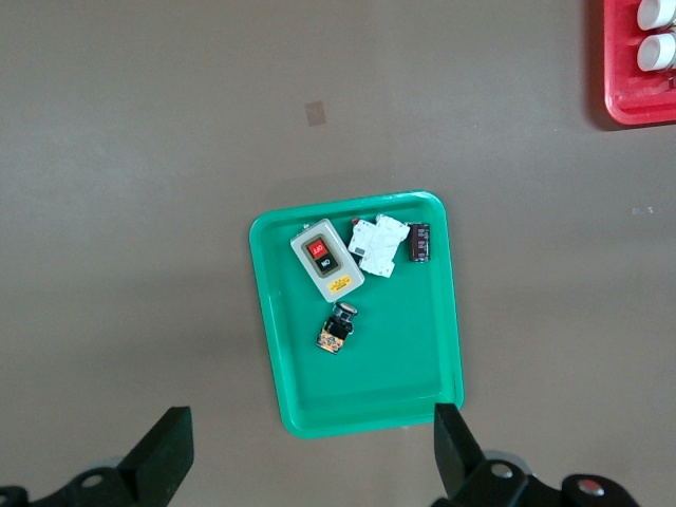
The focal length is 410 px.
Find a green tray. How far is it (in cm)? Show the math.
Location: (397, 367)
Edges: (344, 201), (375, 429)
Size in pixels = √((375 − 344)² + (429 − 201)²) = 230 px
Actual size ≈ 33.5 cm
Distance = focal length × actual size / size in pixels = 410 × 33.5 / 230 = 59.7 cm
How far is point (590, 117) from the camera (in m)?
0.56
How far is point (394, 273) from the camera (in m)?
0.58
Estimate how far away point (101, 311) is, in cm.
58.9
